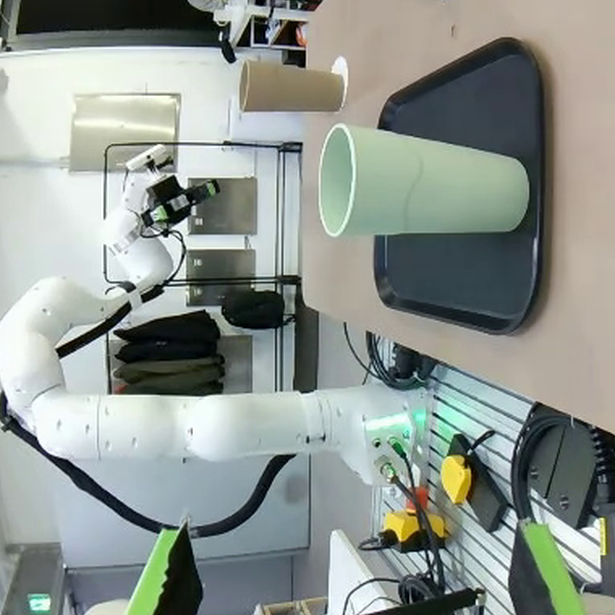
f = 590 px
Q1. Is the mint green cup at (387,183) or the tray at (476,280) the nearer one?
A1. The mint green cup.

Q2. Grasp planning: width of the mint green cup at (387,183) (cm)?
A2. Around 7.3 cm.

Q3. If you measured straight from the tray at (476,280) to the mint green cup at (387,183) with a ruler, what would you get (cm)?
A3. Around 17.6 cm.

